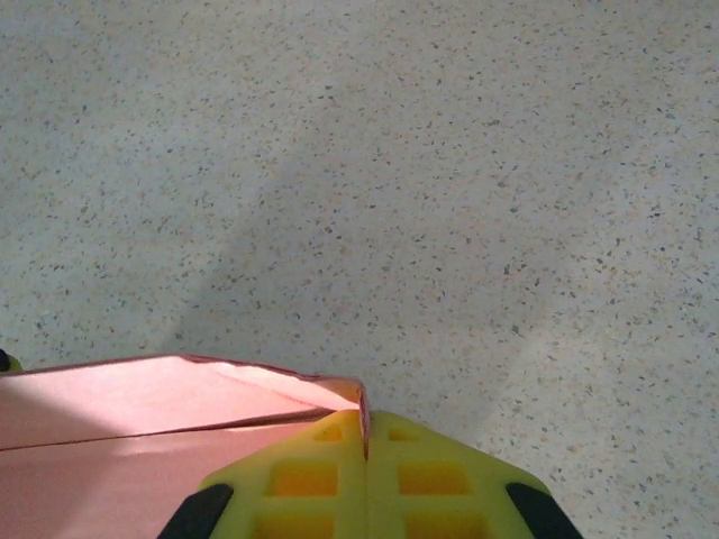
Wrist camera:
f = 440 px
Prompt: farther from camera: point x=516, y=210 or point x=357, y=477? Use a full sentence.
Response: Measured from the camera, the farther of point x=516, y=210 and point x=357, y=477 is point x=516, y=210.

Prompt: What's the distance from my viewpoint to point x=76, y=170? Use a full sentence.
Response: The distance from the camera to point x=76, y=170 is 28.1 centimetres.

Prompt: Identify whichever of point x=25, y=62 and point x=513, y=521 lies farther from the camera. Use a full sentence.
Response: Ranking point x=25, y=62 and point x=513, y=521 by depth, the farther comes out as point x=25, y=62.

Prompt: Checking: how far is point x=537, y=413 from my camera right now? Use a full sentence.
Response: The distance from the camera to point x=537, y=413 is 20.2 centimetres.

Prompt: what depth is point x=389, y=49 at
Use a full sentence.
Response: The camera sees point x=389, y=49 at a depth of 29.7 centimetres.

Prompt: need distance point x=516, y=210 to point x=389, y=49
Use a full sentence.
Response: Going straight from point x=516, y=210 to point x=389, y=49 covers 14.6 centimetres.

